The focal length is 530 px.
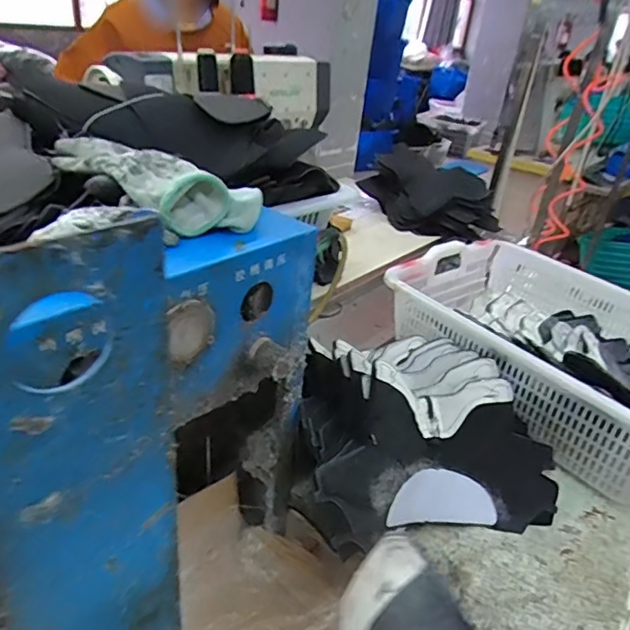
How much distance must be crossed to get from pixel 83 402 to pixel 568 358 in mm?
781

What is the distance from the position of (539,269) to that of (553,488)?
1.780 feet

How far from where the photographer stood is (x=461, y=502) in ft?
2.221

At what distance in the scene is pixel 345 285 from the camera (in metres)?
1.183

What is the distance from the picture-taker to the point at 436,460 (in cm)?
66.9

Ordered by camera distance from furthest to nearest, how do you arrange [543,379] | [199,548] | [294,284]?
[543,379] > [199,548] > [294,284]

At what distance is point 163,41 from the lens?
1369mm

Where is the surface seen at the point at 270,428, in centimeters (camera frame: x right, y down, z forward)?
(-5.2, 13.2, 61.3)

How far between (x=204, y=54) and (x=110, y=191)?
2.039 ft

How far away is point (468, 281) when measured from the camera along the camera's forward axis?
43.22 inches

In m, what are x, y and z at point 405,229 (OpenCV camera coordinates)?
(0.267, -0.251, 1.545)

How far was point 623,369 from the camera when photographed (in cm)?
96.6

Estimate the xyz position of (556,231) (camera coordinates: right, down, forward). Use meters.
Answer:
(0.751, -0.261, 1.637)

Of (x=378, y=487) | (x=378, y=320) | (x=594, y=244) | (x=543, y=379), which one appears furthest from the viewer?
(x=594, y=244)

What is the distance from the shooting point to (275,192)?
618 mm

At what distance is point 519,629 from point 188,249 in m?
0.537

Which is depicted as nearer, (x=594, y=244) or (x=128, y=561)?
(x=128, y=561)

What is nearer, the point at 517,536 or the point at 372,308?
the point at 517,536

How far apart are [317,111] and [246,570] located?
1062 mm

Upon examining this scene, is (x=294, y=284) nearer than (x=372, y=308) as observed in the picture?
Yes

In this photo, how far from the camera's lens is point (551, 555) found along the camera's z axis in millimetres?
661

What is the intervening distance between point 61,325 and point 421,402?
480mm

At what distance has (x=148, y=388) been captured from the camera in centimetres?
14.7
